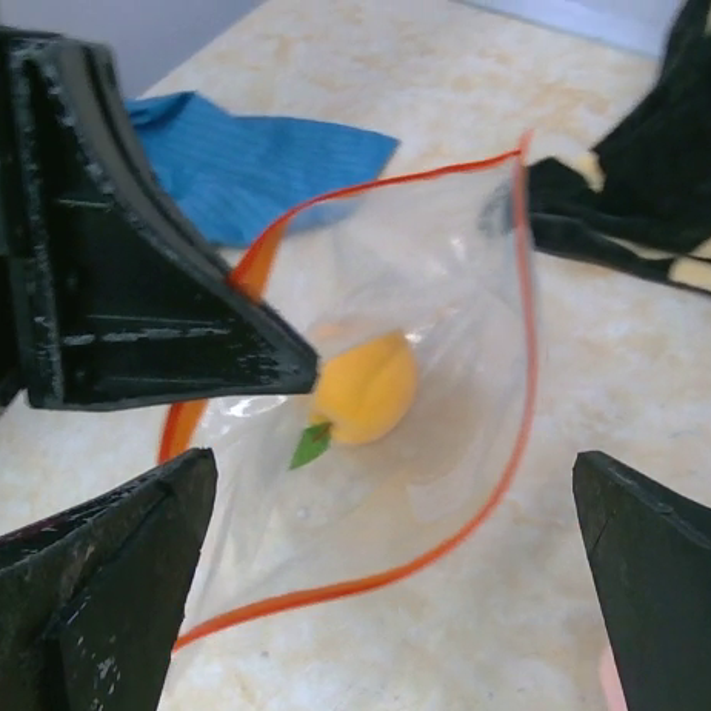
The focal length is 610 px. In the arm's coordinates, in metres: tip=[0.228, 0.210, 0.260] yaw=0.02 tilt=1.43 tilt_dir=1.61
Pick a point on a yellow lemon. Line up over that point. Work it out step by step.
Yellow lemon: at (368, 385)
Going straight down, the gripper lands at: (462, 625)
Error right in the image ≈ -0.045 m
Error up in the image ≈ 0.126 m
Image right, in the arm's axes = (cos(yaw), sin(yaw)) = (cos(0.02), sin(0.02)) = (1.000, 0.020)
Image up, in the arm's axes = (-sin(yaw), cos(yaw)) = (-0.020, 1.000)
Move = error right × image right + error up × image up = -0.045 × (1.000, 0.020) + 0.126 × (-0.020, 1.000) = (-0.048, 0.125) m
Goal = tip + move = (0.228, 0.210) + (-0.048, 0.125) = (0.180, 0.335) m
Distance to move = √((-0.048)² + 0.125²) = 0.134 m
Lined up already (within 0.02 m)? 0.134 ≥ 0.02, so no
